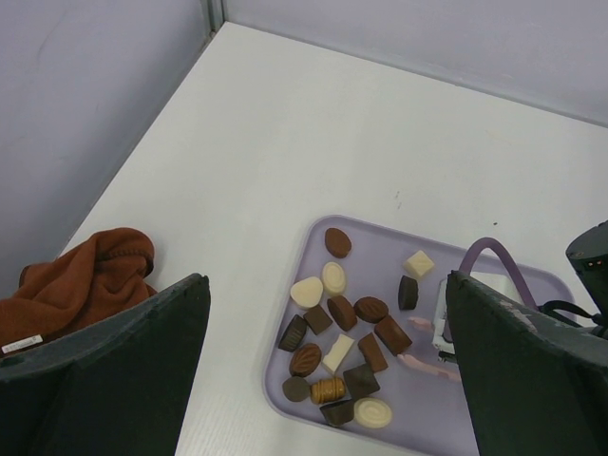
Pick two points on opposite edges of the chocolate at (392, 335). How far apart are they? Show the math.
Physical size ≈ 3.6 cm
Edge pixels: (380, 321), (404, 350)
Size in pixels = √((404 - 380)² + (350 - 321)²) = 38 px
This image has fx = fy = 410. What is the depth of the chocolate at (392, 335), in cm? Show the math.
Depth = focal length · physical size / size in pixels = 410 · 3.6 / 38 = 38.8 cm
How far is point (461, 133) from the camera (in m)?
0.58
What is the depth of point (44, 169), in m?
0.41
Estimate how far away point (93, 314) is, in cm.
34.2
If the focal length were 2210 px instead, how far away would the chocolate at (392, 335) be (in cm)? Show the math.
Depth = focal length · physical size / size in pixels = 2210 · 3.6 / 38 = 209.4 cm
